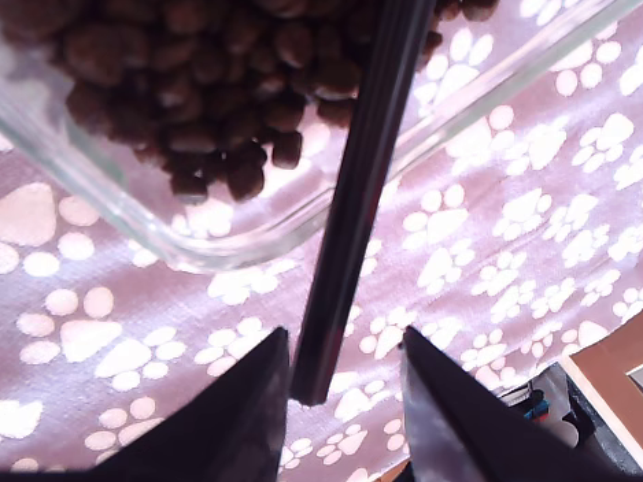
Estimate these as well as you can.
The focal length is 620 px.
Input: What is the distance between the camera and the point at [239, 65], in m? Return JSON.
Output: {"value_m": 0.12}
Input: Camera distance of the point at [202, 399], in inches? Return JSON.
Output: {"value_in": 4}
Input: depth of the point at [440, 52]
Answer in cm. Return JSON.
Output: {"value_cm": 20}
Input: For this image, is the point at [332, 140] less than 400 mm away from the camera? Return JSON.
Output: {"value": true}
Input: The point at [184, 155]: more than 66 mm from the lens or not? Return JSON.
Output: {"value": true}
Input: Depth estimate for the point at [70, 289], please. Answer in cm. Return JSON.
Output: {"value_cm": 20}
